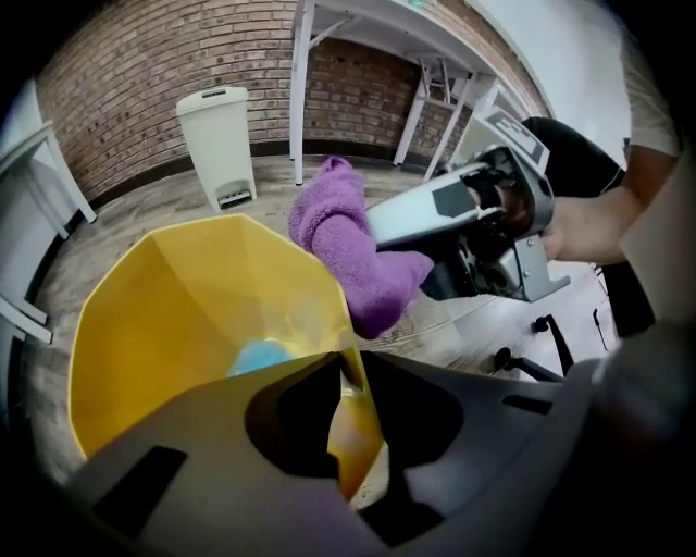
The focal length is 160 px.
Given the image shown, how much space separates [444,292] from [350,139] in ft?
4.047

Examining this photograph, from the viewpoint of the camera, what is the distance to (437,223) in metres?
0.081

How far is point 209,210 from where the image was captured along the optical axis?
0.502 m

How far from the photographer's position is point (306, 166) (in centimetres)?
80.0

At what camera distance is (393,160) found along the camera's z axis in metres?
1.117

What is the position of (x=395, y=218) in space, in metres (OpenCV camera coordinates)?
(0.027, -0.031, 0.087)

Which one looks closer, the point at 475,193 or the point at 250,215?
the point at 475,193

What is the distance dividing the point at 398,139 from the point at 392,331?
134.1cm

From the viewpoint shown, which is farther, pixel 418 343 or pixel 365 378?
pixel 418 343

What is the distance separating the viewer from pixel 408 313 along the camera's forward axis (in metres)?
0.413

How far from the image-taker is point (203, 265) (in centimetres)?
12.3

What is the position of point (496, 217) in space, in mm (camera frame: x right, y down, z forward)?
(103, -40, 87)

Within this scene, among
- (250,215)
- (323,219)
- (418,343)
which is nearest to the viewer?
(323,219)

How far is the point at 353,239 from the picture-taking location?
74 millimetres

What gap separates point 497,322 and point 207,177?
109.0 centimetres

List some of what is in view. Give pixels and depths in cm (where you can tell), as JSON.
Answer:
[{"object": "yellow wall", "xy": [163, 316]}, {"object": "white pedal bin", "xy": [218, 148], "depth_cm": 33.4}]

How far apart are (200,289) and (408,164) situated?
4.988ft

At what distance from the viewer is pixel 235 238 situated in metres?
0.127
